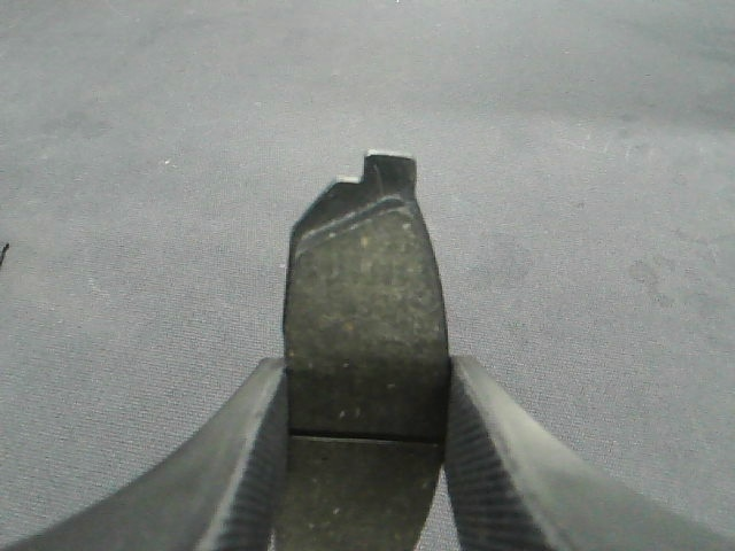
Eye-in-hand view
**I'd like the distance from the camera to point x=45, y=447. (Unit: m) Leave out the unit.**
0.345

**Now determine: point x=527, y=30 or point x=364, y=462, which is farther from the camera?**
point x=527, y=30

**What's the depth to point x=4, y=204, in m? Leave out the unit.**
0.496

**Distance of point x=45, y=447 relative to point x=463, y=480, in m? Leave out the unit.**
0.329

**What's the range from the camera to point x=177, y=201, in m? Leave out the unit.**
0.496

**Checking: how far is point x=417, y=241 from my camera right now, in m? Leave out the unit.**
0.116

**From this vantage point, how far off is point x=463, y=480, in m? Leave out the unit.**
0.106

